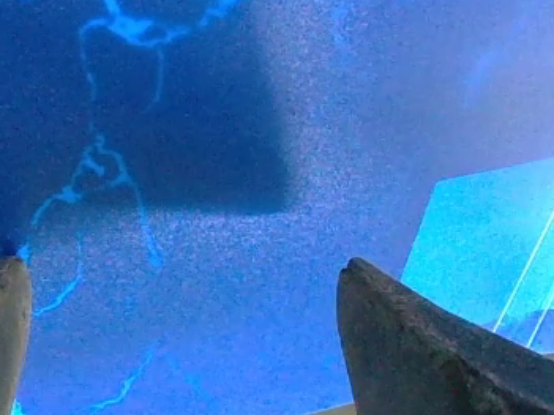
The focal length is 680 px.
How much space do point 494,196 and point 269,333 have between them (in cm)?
7.4

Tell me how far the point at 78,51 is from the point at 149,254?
56mm

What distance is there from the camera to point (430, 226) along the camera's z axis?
0.196 m

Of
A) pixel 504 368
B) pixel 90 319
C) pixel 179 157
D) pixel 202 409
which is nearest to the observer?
pixel 504 368

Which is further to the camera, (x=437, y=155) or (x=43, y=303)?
(x=437, y=155)

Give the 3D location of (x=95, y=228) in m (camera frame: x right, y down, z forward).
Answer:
(-0.040, 0.005, 0.147)

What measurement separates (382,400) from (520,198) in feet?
0.347

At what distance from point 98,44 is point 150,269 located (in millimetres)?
61

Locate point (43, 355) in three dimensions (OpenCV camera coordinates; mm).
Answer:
(-59, 37, 166)

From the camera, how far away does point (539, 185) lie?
0.204m

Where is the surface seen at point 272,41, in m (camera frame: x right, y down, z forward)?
(-0.001, -0.033, 0.136)

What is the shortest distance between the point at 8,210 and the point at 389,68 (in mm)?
87

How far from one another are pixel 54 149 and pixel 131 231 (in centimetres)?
3.0

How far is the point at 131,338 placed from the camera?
17.5 cm

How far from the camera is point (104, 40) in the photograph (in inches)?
4.72

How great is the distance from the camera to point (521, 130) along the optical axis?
0.610ft

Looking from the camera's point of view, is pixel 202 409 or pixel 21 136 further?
pixel 202 409

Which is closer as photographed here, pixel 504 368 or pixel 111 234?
pixel 504 368

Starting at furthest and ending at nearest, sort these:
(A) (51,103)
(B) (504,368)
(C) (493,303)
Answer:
(C) (493,303) > (A) (51,103) > (B) (504,368)

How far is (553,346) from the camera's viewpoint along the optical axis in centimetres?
27.5

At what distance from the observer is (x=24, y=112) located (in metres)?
0.122

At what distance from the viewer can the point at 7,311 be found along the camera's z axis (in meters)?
0.128

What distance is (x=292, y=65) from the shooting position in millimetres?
142
